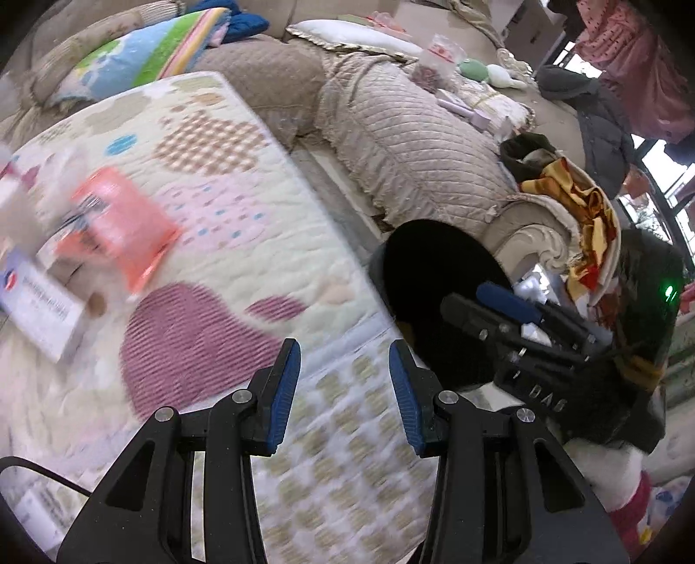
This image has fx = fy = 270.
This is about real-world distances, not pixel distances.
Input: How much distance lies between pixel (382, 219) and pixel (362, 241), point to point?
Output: 12.4 cm
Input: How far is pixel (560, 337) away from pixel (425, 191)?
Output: 64.1 cm
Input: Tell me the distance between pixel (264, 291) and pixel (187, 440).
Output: 12.8 cm
